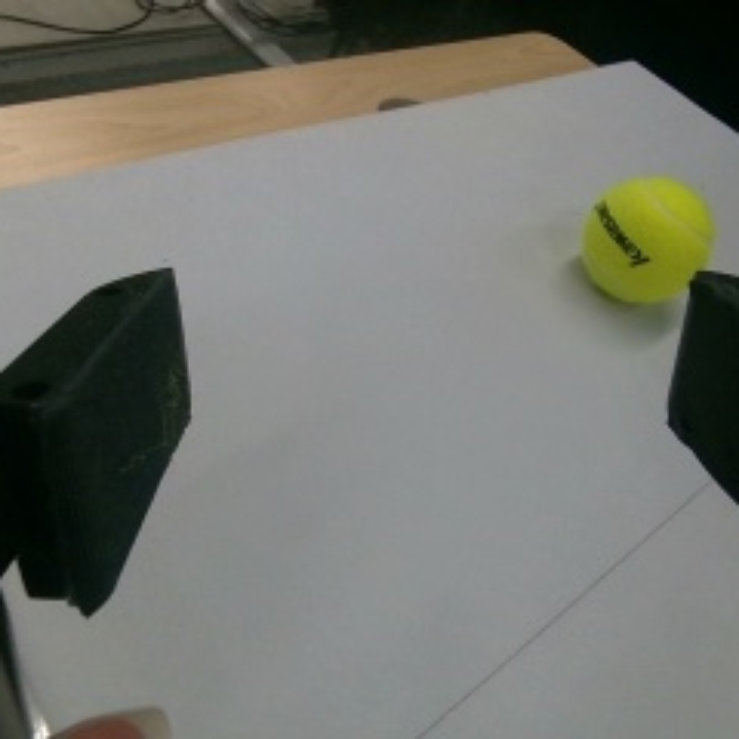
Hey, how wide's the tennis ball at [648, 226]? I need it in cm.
Probably around 6.3 cm.
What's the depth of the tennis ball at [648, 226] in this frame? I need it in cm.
32.9 cm or so.
